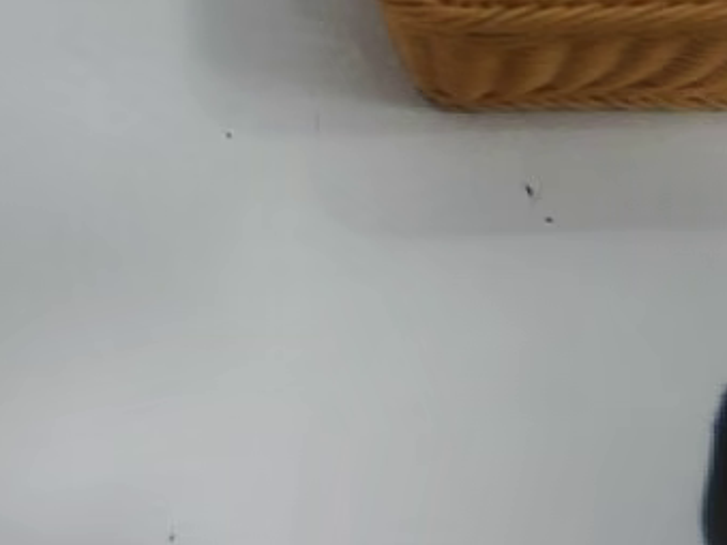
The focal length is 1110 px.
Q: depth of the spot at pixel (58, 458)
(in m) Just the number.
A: 0.340
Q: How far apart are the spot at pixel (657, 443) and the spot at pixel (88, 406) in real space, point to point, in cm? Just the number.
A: 18.1
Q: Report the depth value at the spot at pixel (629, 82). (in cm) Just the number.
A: 41.3
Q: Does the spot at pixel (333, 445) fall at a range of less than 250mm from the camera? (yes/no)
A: no
